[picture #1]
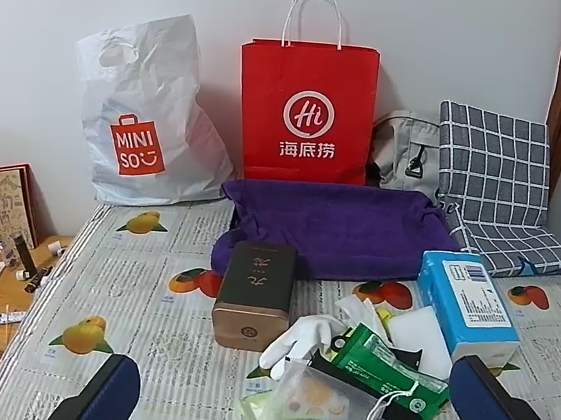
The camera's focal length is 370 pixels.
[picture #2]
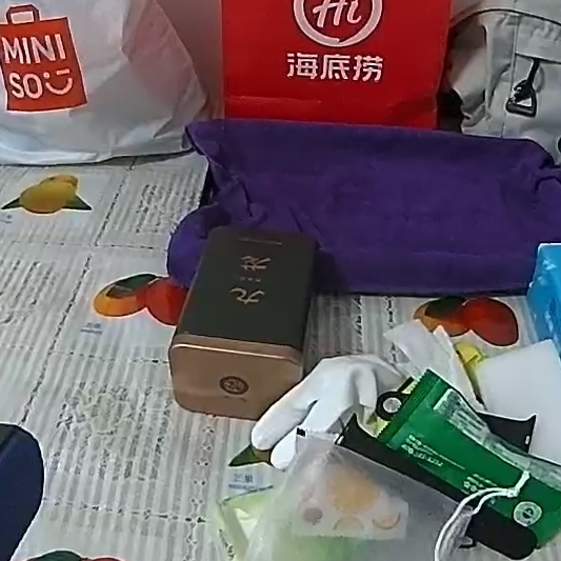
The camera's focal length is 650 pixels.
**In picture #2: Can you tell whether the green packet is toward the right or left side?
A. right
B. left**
A. right

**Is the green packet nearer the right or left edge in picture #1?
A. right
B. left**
A. right

